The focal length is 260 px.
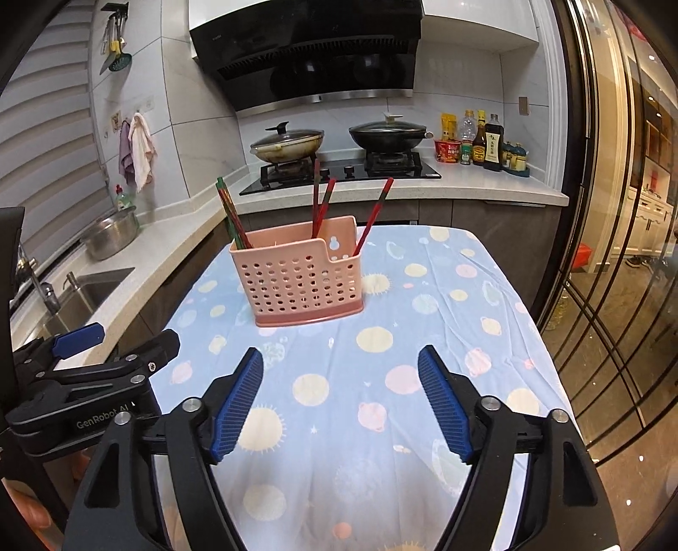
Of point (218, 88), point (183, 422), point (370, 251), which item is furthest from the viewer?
point (218, 88)

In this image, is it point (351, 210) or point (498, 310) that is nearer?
point (498, 310)

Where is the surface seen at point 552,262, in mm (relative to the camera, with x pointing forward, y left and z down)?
(900, -958, -99)

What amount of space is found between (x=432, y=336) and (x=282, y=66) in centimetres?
122.4

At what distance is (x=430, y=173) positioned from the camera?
34.57 inches

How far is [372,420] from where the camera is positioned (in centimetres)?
28.2

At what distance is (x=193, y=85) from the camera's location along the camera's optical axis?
0.720 meters

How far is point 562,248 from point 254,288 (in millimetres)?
1217

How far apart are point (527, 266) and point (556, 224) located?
235 millimetres

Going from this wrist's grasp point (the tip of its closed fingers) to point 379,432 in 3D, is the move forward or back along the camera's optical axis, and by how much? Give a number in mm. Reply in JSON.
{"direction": "forward", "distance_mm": 138}

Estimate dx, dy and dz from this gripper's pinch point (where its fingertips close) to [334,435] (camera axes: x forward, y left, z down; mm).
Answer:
(141, 8, 138)

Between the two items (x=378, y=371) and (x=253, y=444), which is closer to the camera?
(x=253, y=444)

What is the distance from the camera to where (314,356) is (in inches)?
14.55

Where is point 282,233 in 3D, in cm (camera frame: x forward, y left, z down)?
(40.0, 9.1, -8.0)

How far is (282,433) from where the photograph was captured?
275mm

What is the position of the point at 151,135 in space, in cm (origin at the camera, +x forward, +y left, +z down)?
(67.2, 70.8, -56.0)

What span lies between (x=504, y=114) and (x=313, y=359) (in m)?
1.534

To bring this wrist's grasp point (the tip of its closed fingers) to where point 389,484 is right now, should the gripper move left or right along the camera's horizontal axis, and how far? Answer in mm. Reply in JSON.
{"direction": "right", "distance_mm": 50}

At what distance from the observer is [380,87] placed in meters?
0.974

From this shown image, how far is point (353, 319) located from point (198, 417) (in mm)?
362

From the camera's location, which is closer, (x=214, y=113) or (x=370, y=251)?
(x=370, y=251)

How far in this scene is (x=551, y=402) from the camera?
244 millimetres

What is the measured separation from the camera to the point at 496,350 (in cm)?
33.4

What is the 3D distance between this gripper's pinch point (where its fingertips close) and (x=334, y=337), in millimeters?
270

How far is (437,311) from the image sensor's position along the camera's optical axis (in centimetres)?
41.5

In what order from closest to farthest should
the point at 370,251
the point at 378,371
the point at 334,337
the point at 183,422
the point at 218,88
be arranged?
1. the point at 183,422
2. the point at 378,371
3. the point at 334,337
4. the point at 370,251
5. the point at 218,88

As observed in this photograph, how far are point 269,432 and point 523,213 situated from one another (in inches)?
40.43
